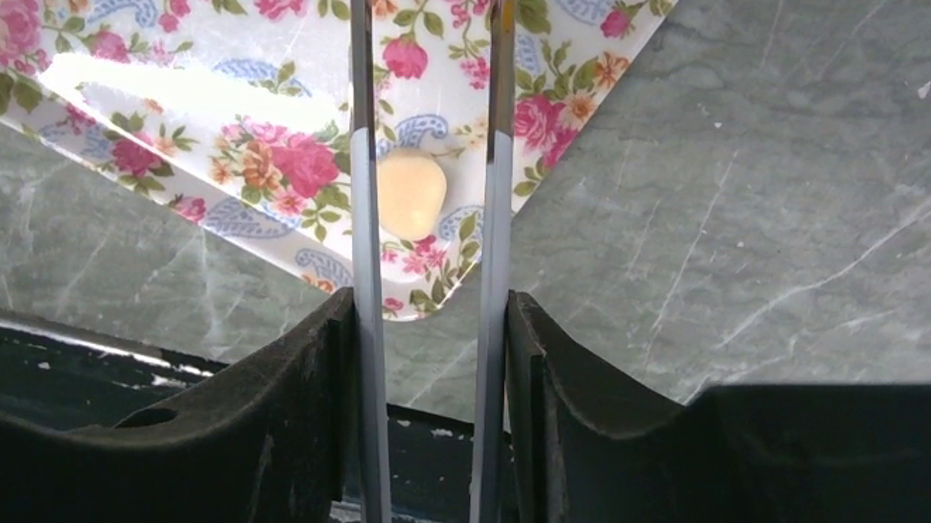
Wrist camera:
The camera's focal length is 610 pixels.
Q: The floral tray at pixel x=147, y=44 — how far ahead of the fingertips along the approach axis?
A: Around 108 millimeters.
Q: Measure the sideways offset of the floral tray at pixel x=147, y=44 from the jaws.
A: 107 millimeters to the left.
